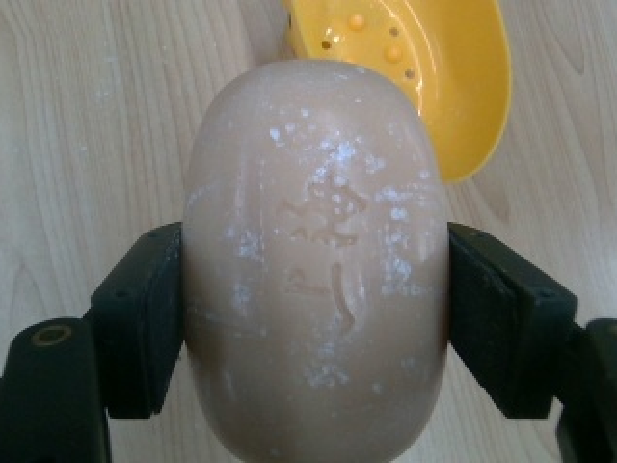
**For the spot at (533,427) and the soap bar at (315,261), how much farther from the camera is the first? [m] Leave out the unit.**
0.127

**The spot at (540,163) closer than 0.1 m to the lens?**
No

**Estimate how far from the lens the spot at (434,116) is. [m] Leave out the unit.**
0.171

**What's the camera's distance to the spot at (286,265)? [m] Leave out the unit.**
0.071

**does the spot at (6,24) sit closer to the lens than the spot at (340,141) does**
No

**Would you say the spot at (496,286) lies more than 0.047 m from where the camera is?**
Yes

